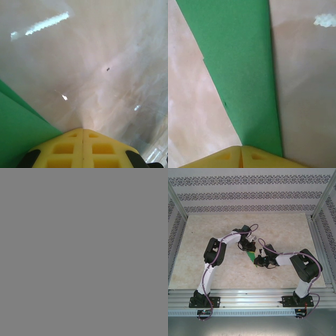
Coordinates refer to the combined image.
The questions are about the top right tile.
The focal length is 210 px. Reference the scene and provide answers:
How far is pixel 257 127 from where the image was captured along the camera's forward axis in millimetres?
84

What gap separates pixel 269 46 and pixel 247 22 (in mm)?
12

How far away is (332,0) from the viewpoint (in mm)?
55

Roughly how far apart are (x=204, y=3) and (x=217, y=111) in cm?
5.0

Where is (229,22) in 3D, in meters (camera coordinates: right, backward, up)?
(-0.009, -0.079, 0.023)

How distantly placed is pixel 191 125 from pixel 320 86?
0.085 metres

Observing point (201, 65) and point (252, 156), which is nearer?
point (252, 156)

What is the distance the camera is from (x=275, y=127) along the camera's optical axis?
3.08 inches

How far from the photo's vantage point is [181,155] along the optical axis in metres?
0.144

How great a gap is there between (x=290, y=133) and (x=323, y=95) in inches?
0.78

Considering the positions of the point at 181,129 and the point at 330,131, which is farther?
the point at 181,129

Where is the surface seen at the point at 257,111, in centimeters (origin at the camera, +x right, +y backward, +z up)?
(0.2, -8.2, -1.0)

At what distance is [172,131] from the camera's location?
144 millimetres

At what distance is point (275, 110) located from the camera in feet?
0.251

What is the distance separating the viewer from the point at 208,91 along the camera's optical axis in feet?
0.341

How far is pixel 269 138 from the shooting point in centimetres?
8.1

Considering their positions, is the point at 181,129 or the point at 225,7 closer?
the point at 225,7
